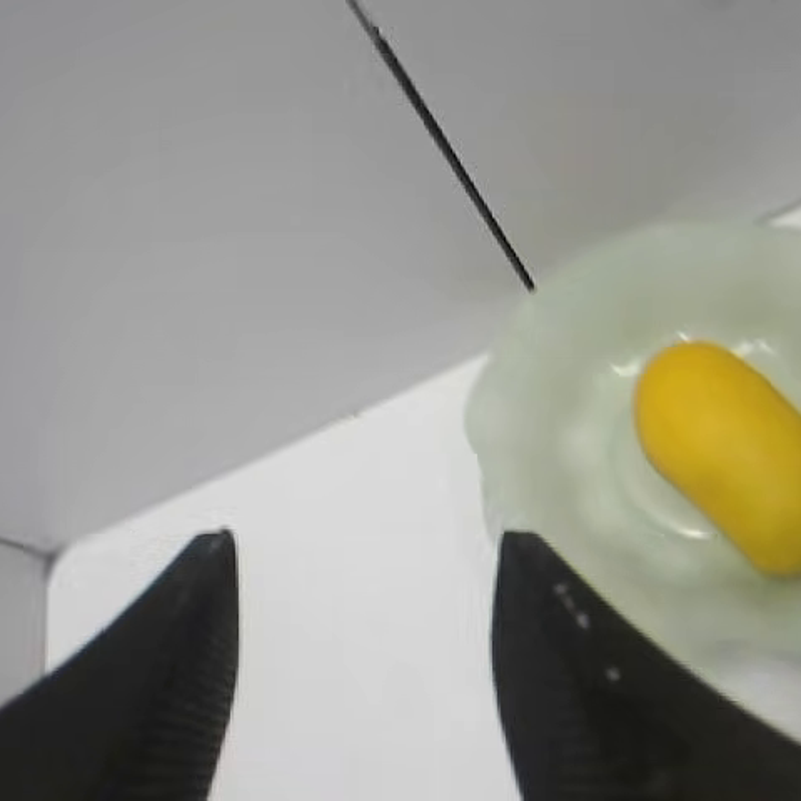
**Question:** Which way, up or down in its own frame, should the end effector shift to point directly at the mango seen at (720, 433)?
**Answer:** down

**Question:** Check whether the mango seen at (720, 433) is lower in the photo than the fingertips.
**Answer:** no

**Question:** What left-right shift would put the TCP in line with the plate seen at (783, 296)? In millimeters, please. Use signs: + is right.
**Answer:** +206

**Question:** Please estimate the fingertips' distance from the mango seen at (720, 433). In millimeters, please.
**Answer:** 293

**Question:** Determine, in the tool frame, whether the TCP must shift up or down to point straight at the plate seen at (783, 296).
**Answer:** down

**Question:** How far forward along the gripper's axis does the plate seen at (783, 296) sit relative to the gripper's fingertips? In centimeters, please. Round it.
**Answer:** 29

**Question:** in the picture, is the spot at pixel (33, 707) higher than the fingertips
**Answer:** no

